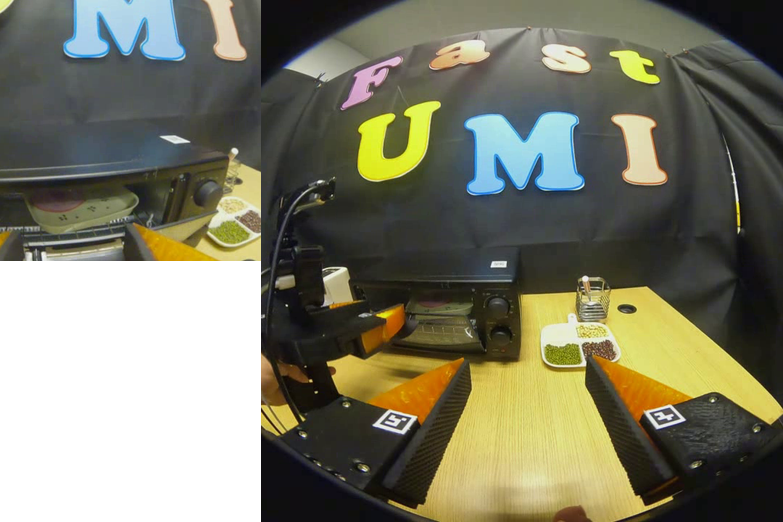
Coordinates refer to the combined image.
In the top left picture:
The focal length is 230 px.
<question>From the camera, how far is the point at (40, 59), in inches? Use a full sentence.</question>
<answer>The range from the camera to the point at (40, 59) is 19.2 in.</answer>
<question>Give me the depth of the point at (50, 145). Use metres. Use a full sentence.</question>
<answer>The point at (50, 145) lies at roughly 0.287 m from the camera.</answer>
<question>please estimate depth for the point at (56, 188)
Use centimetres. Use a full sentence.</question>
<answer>The z-distance from the camera to the point at (56, 188) is 19.9 cm.</answer>
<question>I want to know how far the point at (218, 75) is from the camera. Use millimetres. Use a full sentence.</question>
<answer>In camera coordinates, the point at (218, 75) has a depth of 731 mm.</answer>
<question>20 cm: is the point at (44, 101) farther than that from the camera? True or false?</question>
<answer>true</answer>
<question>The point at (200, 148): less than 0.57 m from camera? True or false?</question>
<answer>true</answer>
